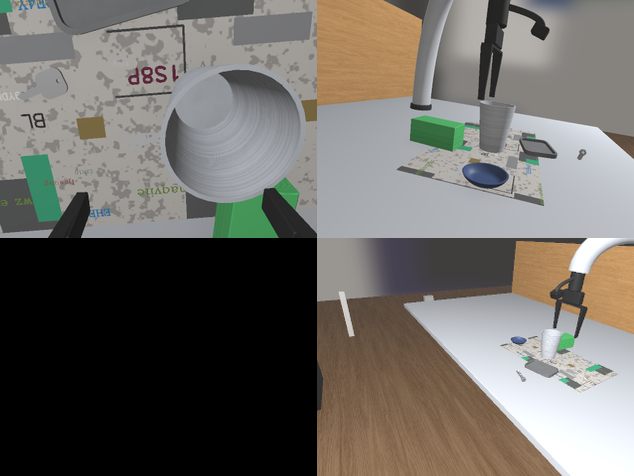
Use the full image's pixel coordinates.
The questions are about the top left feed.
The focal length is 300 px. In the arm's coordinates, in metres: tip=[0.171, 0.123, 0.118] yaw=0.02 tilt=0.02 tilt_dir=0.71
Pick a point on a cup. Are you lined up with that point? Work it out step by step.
Cup: pixel (231, 131)
Spot straight below the gripper: (167, 137)
Error right in the picture ≈ 0.054 m
Error up in the picture ≈ 0.015 m
Picture right, in the arm's axes = (cos(yaw), sin(yaw)) = (cos(0.02), sin(0.02)) = (1.000, 0.020)
Picture up, in the arm's axes = (-sin(yaw), cos(yaw)) = (-0.020, 1.000)
Move = error right × picture right + error up × picture up = 0.054 × (1.000, 0.020) + 0.015 × (-0.020, 1.000) = (0.054, 0.016) m
Target = tip + move = (0.171, 0.123) + (0.054, 0.016) = (0.225, 0.139) m
Distance to move = √(0.054² + 0.016²) = 0.056 m
Lined up (within 0.02 m)? 0.056 ≥ 0.02, so no
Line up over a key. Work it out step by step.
Key: pixel (47, 85)
Spot straight below the gripper: (167, 137)
Error right in the picture ≈ -0.107 m
Error up in the picture ≈ 0.053 m
Picture right, in the arm's axes = (cos(yaw), sin(yaw)) = (cos(0.02), sin(0.02)) = (1.000, 0.020)
Picture up, in the arm's axes = (-sin(yaw), cos(yaw)) = (-0.020, 1.000)
Move = error right × picture right + error up × picture up = -0.107 × (1.000, 0.020) + 0.053 × (-0.020, 1.000) = (-0.108, 0.051) m
Target = tip + move = (0.171, 0.123) + (-0.108, 0.051) = (0.063, 0.174) m
Distance to move = √((-0.108)² + 0.051²) = 0.119 m
Lined up before moving (within 0.02 m)? 0.119 ≥ 0.02, so no
